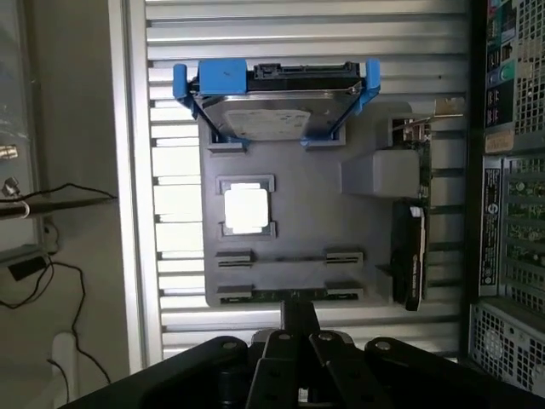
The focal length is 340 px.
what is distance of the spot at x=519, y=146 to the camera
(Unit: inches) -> 11.2
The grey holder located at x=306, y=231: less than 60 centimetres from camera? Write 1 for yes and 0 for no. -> 1
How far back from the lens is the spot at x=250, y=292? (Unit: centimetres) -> 32.7
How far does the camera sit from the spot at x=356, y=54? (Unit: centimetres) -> 34.5
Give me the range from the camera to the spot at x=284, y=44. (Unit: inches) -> 13.6
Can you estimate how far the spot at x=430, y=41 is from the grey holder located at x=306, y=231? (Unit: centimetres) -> 23.5
